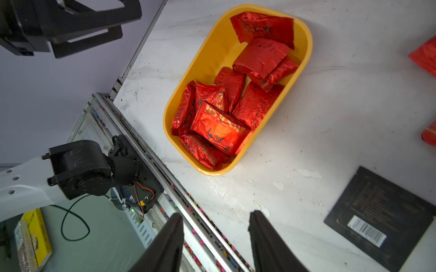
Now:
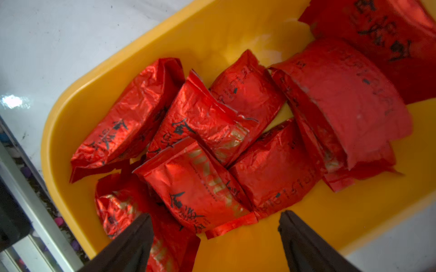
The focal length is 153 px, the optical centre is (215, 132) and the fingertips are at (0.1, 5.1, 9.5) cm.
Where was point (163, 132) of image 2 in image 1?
[196, 108]
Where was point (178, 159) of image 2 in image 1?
[203, 114]
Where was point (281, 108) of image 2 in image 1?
[244, 78]
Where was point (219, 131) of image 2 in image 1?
[215, 97]
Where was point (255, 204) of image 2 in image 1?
[249, 125]
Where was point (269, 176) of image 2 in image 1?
[248, 108]
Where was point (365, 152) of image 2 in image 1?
[270, 70]
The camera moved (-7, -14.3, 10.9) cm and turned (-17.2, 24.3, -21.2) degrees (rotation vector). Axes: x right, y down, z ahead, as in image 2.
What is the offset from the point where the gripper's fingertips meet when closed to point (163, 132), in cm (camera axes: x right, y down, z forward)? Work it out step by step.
Same point in image 1: (196, 108)
Lens distortion: small
Corrected for the turn = (196, 108) rotated by (17.2, -24.3, 21.2) degrees = (140, 28)
Parallax in y = 28 - 132 = -104 px
Pixels from centre = 28 - 132 = -104 px
Depth = (focal length * move down - pixels from centre * move ahead) / parallax = (153 * (-14.3) - (-104) * 10.9) / (-104) = (-2187.9 - (-1133.6)) / (-104) = -1054.3 / (-104) = 10.1 cm
Right of the camera = (x - centre x) * depth / focal length = (163 - 215) * 10.1 / 153 = -3.4 cm
Down from the camera = (y - centre y) * depth / focal length = (132 - 132) * 10.1 / 153 = 0.0 cm
From the fingertips = (right, down, depth) - fingertips = (-3.4, 0.0, 10.1) - (0.1, 5.1, 9.5) = (-3.5, -5.1, 0.6) cm
Is that point where the fingertips would close? no
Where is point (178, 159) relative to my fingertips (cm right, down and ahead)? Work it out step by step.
Same point in image 1: (203, 114)
Lens distortion: small
Corrected for the turn = (203, 114) rotated by (17.2, -24.3, 21.2) degrees = (147, 41)
Parallax in y = 41 - 159 = -118 px
Pixels from centre = 41 - 132 = -91 px
Depth = (focal length * move down - pixels from centre * move ahead) / parallax = (153 * (-14.3) - (-91) * 10.9) / (-118) = (-2187.9 - (-991.9)) / (-118) = -1196 / (-118) = 10.1 cm
Right of the camera ≈ -2.5 cm
Down from the camera ≈ 1.6 cm
From the fingertips = (right, down, depth) - fingertips = (-2.5, 1.6, 10.1) - (0.1, 5.1, 9.5) = (-2.6, -3.5, 0.6) cm
Is that point where the fingertips would close? no
